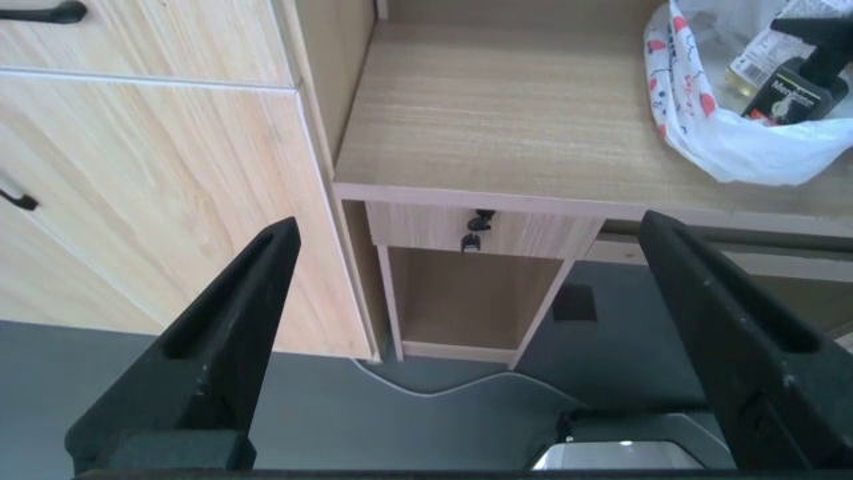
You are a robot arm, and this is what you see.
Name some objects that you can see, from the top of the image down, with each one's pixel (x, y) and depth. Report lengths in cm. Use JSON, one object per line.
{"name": "light wood cabinet", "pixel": [208, 40], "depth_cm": 35.2}
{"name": "white plastic bag", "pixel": [687, 55], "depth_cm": 48.7}
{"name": "small wooden drawer cabinet", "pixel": [487, 303], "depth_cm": 101.5}

